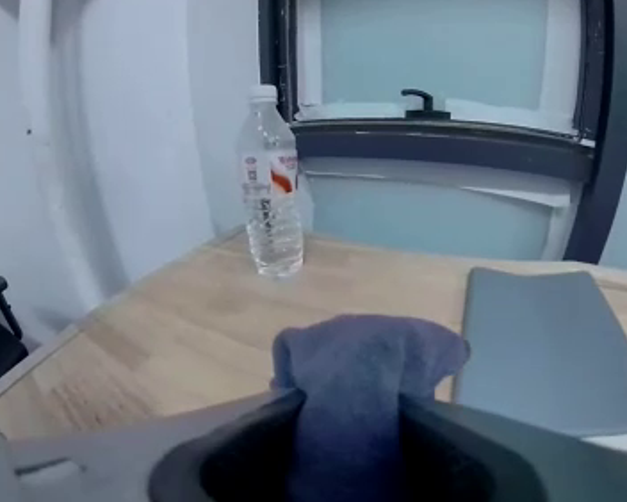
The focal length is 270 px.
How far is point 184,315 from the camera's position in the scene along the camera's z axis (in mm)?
295

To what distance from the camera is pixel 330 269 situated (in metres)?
0.364

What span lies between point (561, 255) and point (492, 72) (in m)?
0.538

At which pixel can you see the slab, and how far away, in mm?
(554,349), 161 mm

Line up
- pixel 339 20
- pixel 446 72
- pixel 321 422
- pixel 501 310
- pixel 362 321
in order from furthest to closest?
pixel 339 20, pixel 446 72, pixel 501 310, pixel 362 321, pixel 321 422

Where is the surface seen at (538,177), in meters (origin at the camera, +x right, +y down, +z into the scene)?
(0.568, -0.197, 0.536)

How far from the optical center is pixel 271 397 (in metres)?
0.091

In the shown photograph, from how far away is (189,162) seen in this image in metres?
0.642

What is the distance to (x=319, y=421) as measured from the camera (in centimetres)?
8.1

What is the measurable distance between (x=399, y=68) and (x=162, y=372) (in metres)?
0.826

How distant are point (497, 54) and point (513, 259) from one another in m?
0.573

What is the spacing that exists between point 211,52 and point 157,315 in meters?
0.626

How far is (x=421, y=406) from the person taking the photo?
0.249 ft

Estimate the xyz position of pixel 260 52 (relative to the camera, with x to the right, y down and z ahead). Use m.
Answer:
(-0.168, -0.581, 0.696)

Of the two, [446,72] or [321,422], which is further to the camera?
[446,72]

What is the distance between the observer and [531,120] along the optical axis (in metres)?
0.516

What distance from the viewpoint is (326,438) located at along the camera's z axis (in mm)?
77

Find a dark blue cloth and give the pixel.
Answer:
(358,378)

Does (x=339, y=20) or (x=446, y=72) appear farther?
(x=339, y=20)
